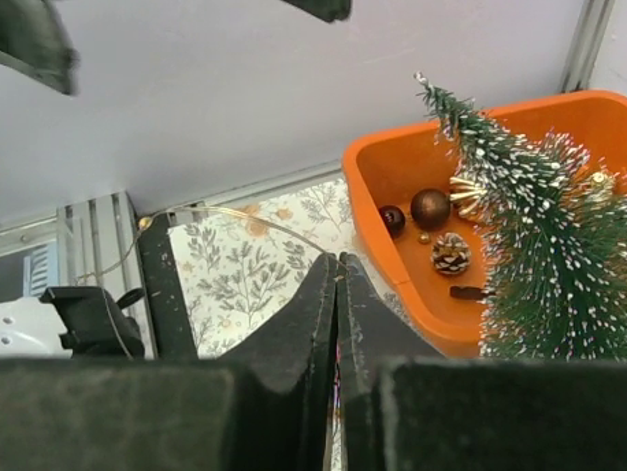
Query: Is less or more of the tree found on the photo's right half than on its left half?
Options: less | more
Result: more
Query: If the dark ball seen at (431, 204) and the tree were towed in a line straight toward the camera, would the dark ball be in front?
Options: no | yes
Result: no
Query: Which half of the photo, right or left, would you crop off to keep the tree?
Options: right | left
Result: left
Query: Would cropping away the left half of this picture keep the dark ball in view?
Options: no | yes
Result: yes
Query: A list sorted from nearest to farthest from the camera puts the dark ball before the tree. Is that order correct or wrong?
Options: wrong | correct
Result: wrong
